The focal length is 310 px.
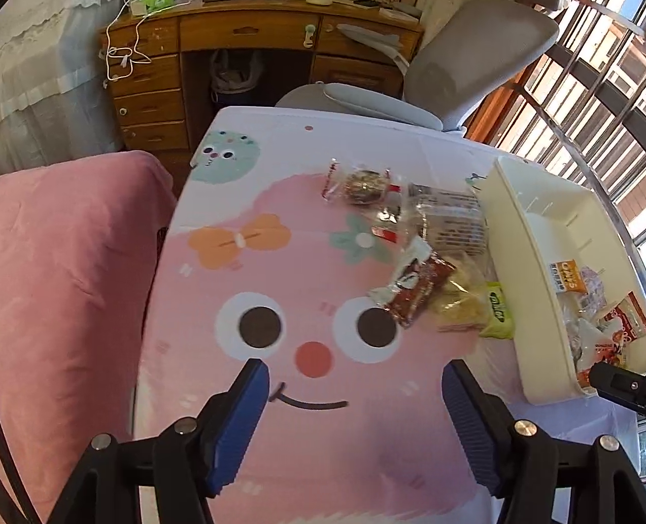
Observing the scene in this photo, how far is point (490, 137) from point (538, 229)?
624 millimetres

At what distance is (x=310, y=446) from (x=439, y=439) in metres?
0.120

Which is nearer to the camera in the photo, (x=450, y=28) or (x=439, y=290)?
(x=439, y=290)

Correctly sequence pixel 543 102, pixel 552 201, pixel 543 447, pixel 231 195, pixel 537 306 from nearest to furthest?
1. pixel 543 447
2. pixel 537 306
3. pixel 231 195
4. pixel 552 201
5. pixel 543 102

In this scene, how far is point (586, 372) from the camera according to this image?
24.8cm

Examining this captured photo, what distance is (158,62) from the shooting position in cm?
86.4

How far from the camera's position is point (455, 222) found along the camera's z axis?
323 mm

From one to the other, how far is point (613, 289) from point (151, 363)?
0.622 metres

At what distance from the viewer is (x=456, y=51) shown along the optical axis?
63.3cm

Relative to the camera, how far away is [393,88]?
103.7 centimetres

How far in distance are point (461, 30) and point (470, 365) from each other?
860 mm

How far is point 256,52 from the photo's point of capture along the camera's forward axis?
1.185 metres

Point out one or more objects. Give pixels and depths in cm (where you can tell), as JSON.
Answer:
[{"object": "white plastic bin", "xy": [521, 226], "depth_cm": 29.6}, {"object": "pink-covered bed", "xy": [49, 271]}, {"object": "dark brown packet", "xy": [417, 289], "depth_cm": 29.6}, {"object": "wooden desk", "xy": [252, 43], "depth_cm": 87.8}, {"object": "green packet", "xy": [499, 312], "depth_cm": 30.5}, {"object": "grey office chair", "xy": [476, 59], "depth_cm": 54.8}]

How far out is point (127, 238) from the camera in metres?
0.528

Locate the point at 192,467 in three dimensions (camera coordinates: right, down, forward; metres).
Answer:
(-0.034, 0.050, 0.061)

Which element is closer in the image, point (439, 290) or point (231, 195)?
point (439, 290)

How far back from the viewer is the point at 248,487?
20.6 cm

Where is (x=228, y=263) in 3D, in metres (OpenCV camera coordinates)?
(-0.099, 0.000, 0.317)
